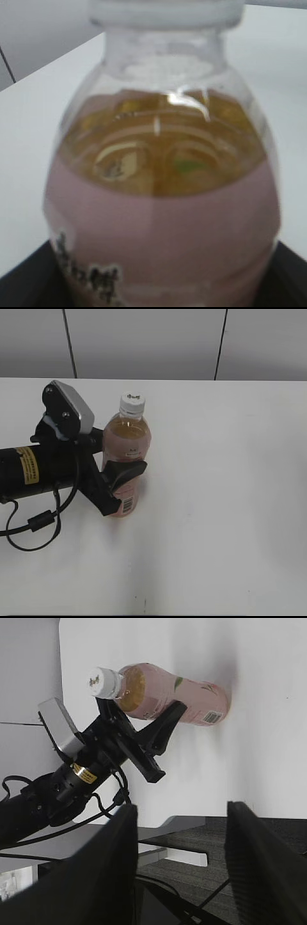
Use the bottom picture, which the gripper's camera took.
Q: Tell me the sideways offset of the bottle located at [171, 693] relative to the end effector. Report lengths in millimetres.
A: left 8
Q: What advance is still needed to bring the fingertips level with the bottle located at [171, 693], in millimetres? Number only.
A: 271
